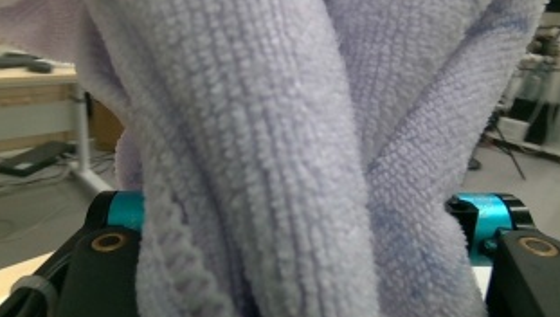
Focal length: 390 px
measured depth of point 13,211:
64.9 inches
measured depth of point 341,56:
2.5 inches
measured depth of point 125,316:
2.2 inches
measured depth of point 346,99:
2.4 inches
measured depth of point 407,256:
2.7 inches
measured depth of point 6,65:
53.5 inches
